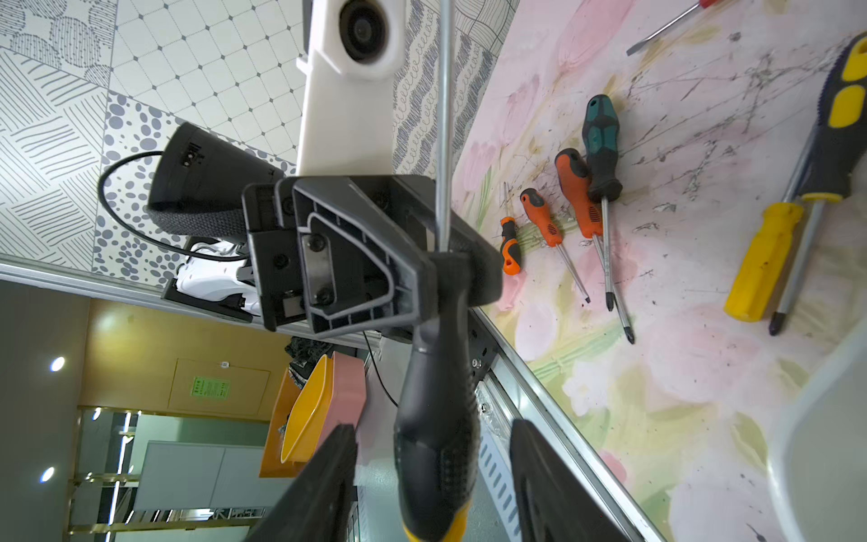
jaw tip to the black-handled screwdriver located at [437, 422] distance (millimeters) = 9
